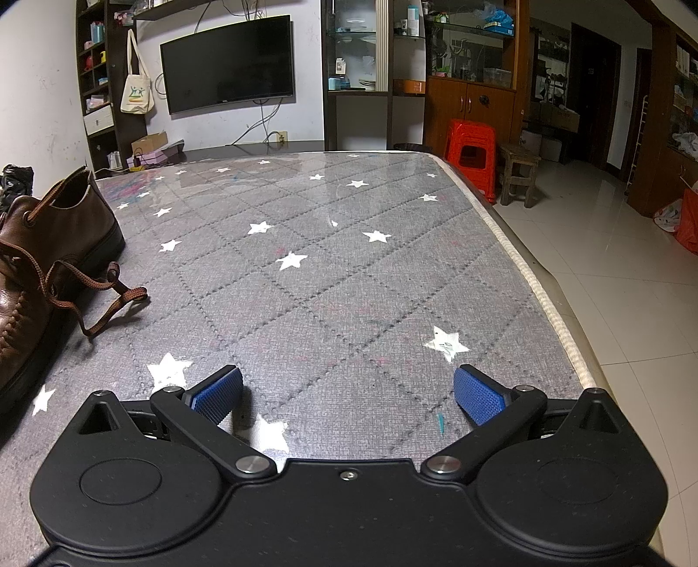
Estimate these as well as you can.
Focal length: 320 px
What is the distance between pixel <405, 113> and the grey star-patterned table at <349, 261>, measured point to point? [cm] 213.5
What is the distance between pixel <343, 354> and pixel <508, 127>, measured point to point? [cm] 247.1
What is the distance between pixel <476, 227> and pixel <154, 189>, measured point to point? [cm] 43.5
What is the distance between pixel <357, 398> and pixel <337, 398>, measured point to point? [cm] 0.9
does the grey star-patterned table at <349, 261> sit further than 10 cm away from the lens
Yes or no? Yes
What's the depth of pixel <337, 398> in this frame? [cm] 14.3
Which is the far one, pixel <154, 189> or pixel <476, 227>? pixel <154, 189>
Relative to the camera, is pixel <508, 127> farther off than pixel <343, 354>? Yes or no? Yes
